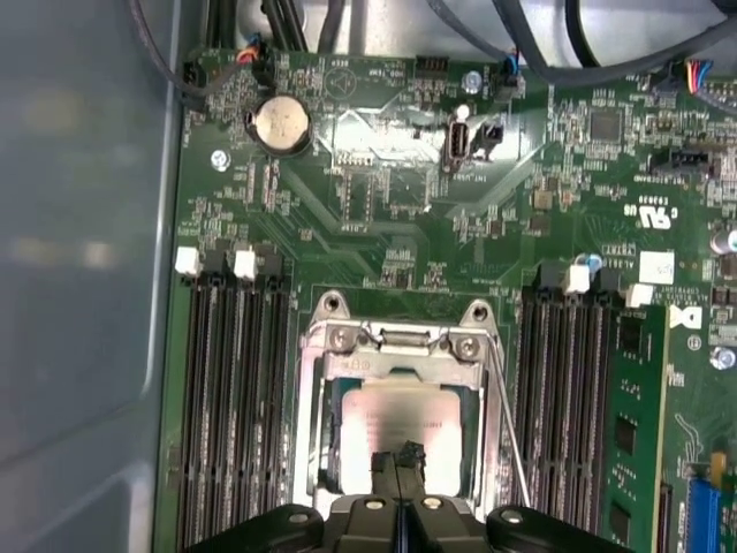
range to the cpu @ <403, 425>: 165 mm
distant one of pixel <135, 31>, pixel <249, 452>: pixel <249, 452>
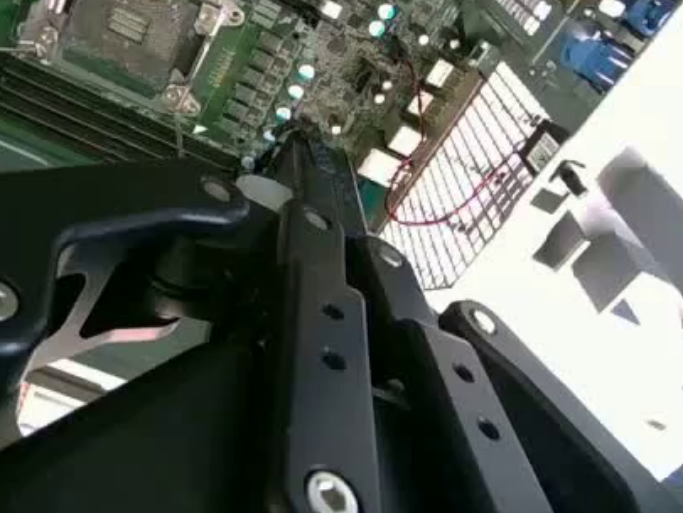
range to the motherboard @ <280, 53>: 340 mm
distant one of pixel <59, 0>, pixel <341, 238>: pixel <59, 0>
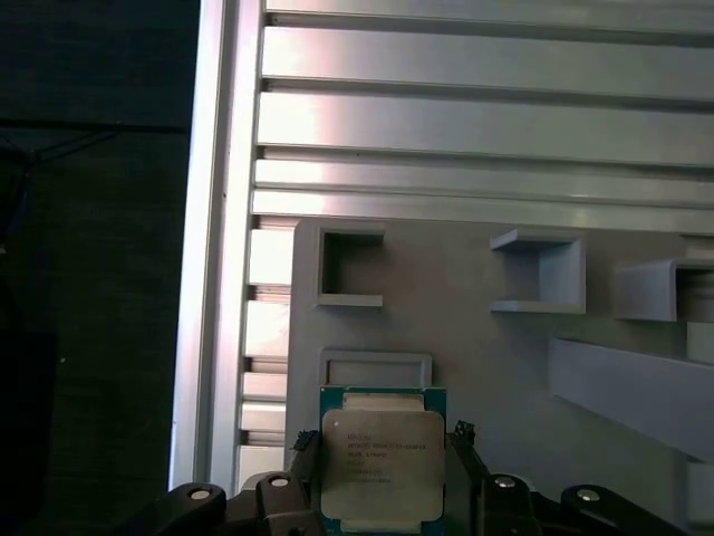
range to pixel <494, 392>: 238 mm
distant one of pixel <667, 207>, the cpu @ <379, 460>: pixel <667, 207>
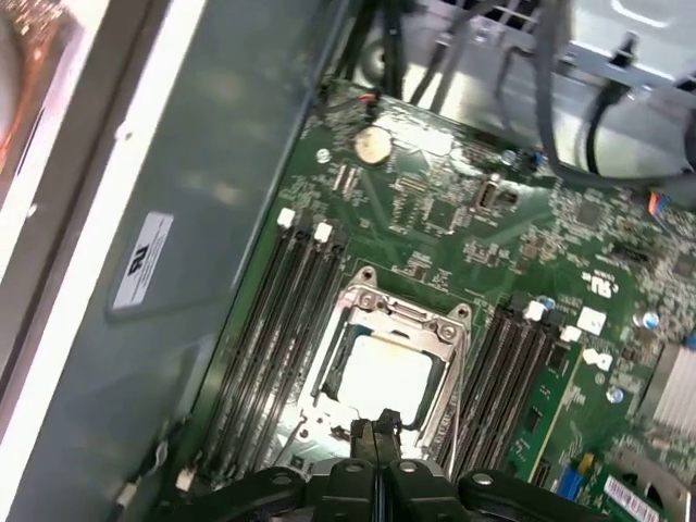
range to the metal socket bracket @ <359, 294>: 233 mm
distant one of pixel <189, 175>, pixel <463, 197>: pixel <463, 197>
